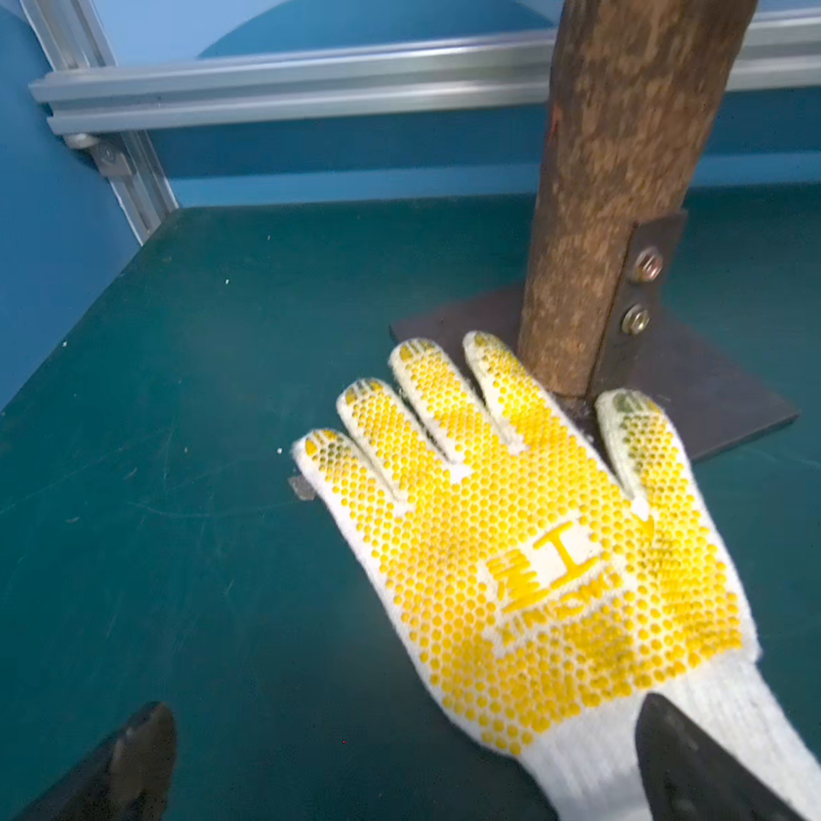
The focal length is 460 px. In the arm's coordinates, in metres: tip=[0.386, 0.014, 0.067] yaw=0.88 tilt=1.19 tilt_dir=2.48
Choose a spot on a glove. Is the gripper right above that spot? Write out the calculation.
Glove: at (521, 553)
Going straight down, the gripper lands at: (418, 759)
Offset right in the image ≈ 0.038 m
Offset up in the image ≈ 0.055 m
Image right, in the arm's axes = (cos(yaw), sin(yaw)) = (cos(0.88), sin(0.88)) = (0.637, 0.771)
Image up, in the arm's axes = (-sin(yaw), cos(yaw)) = (-0.771, 0.637)
Move = offset right × image right + offset up × image up = 0.038 × (0.637, 0.771) + 0.055 × (-0.771, 0.637) = (-0.018, 0.064) m
Goal = tip + move = (0.386, 0.014) + (-0.018, 0.064) = (0.368, 0.078) m
Length of the move = √((-0.018)² + 0.064²) = 0.066 m
Lined up (within 0.02 m)? 0.066 ≥ 0.02, so no
